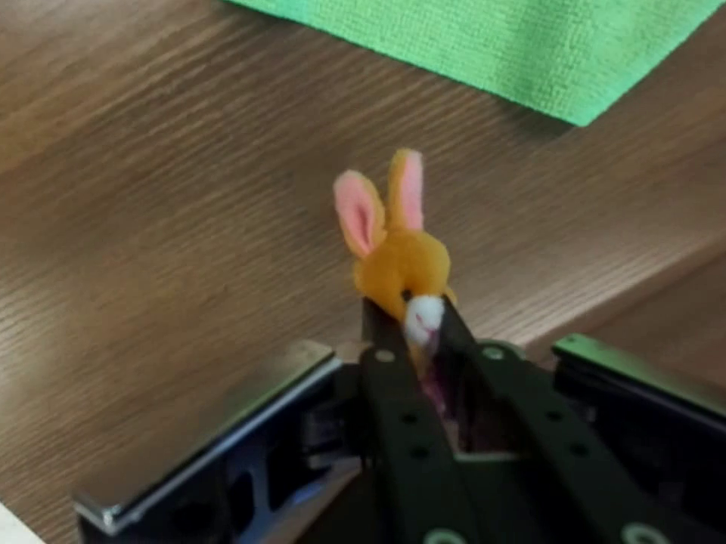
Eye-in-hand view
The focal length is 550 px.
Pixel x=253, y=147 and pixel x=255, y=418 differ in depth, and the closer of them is pixel x=255, y=418.
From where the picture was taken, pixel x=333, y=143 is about 21.3 cm away.
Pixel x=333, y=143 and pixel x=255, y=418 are 13.5 cm apart.
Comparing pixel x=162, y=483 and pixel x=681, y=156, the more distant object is pixel x=681, y=156.
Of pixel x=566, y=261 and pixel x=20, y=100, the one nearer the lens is pixel x=20, y=100.
